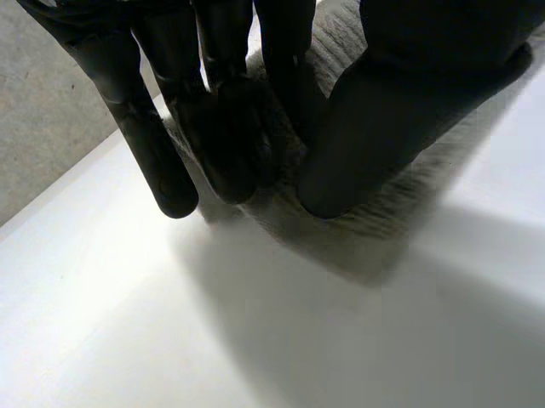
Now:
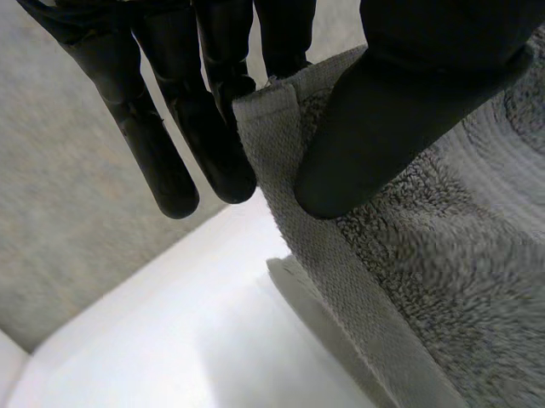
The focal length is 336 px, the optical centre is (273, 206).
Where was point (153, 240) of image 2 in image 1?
[62, 153]
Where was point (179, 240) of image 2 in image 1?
[90, 151]
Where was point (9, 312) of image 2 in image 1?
out of view
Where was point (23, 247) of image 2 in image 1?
out of view
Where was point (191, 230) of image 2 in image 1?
[101, 140]
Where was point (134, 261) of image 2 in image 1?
[46, 174]
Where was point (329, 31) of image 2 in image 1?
out of view
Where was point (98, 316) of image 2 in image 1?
[14, 225]
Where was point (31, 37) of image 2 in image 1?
out of view
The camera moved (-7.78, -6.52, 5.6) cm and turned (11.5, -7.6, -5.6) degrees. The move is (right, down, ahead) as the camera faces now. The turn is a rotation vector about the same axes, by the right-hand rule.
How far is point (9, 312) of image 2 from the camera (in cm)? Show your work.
Same point in image 1: out of view, so can't triangulate
Depth by eye ≈ 53.0 cm
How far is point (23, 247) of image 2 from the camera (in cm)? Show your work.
Same point in image 1: out of view, so can't triangulate
Depth by eye ≈ 52.6 cm
